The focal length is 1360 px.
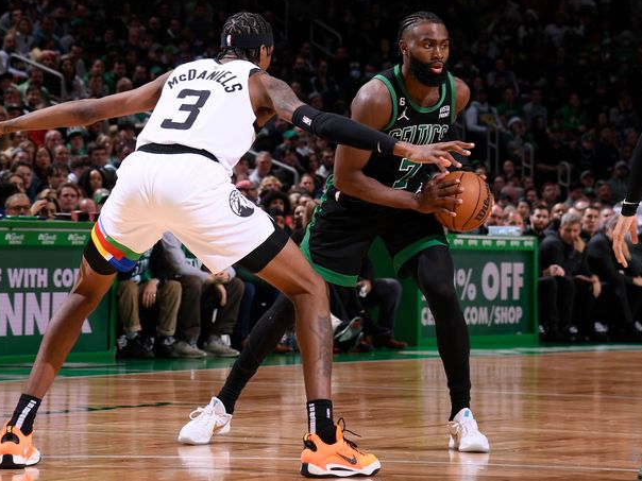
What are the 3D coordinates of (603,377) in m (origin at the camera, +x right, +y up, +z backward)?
(2.29, -1.11, -11.02)

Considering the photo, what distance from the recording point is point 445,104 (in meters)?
6.58

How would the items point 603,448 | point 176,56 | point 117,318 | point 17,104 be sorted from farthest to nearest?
1. point 176,56
2. point 17,104
3. point 117,318
4. point 603,448

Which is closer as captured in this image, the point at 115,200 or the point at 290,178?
the point at 115,200

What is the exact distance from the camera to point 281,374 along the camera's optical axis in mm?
10762

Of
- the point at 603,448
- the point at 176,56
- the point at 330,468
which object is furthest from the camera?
the point at 176,56

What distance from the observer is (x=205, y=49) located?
20.5 meters

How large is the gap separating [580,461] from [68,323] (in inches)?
90.4

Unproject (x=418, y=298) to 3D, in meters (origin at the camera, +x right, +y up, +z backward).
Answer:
(1.07, -0.65, -15.02)

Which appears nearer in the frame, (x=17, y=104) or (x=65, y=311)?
(x=65, y=311)

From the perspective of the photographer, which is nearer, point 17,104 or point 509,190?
point 17,104

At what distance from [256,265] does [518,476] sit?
134cm

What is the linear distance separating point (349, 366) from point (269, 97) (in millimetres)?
6486

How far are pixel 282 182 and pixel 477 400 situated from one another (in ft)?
28.3

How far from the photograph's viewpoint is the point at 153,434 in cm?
677

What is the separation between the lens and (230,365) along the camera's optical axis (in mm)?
11647

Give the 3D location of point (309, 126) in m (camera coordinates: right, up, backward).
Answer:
(-0.04, 0.44, -5.26)

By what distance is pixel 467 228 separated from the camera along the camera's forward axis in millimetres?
6470

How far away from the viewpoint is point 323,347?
5543 millimetres

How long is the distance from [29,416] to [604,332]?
12.3m

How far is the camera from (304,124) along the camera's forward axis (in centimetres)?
529

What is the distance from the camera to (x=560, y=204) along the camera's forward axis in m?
17.6

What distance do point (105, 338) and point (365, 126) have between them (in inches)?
301
